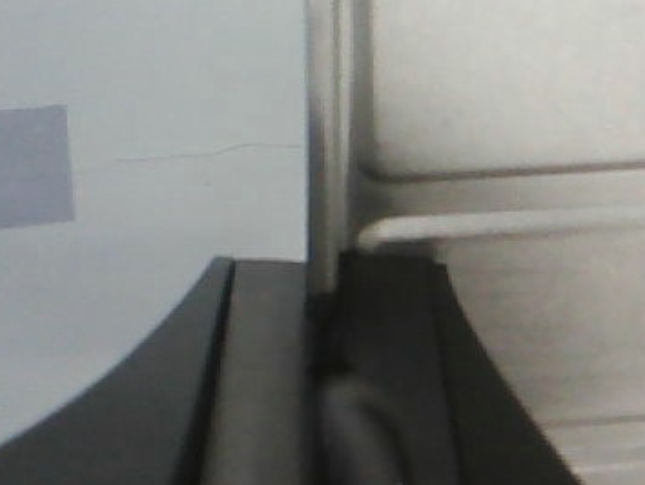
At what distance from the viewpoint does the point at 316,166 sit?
0.113m

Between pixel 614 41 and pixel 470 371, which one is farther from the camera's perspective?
pixel 614 41

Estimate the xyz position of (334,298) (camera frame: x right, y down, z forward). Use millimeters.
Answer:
(1, 6, 106)

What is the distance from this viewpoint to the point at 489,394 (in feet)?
0.291

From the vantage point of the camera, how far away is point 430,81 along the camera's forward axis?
120 millimetres

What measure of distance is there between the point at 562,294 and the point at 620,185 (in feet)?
0.059

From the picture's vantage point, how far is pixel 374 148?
0.120 metres

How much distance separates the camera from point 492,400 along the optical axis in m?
0.088

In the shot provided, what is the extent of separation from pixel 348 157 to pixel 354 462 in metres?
0.049

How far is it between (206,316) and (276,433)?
0.80 inches

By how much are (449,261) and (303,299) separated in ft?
0.093

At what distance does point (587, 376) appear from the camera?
14.2cm

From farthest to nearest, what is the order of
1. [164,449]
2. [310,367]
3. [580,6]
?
[580,6] > [310,367] > [164,449]

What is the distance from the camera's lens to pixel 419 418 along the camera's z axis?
83 millimetres

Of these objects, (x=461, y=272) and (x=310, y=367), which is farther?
(x=461, y=272)

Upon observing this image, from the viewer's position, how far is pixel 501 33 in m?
0.121

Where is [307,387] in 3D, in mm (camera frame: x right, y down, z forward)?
(-2, 14, 92)

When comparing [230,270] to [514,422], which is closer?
[514,422]

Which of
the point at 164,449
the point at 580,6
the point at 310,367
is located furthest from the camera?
the point at 580,6

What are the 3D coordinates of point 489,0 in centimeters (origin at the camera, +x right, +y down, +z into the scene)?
(2.2, -3.2, 11.8)

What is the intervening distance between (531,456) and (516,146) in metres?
0.057

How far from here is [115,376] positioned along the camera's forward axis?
88 millimetres
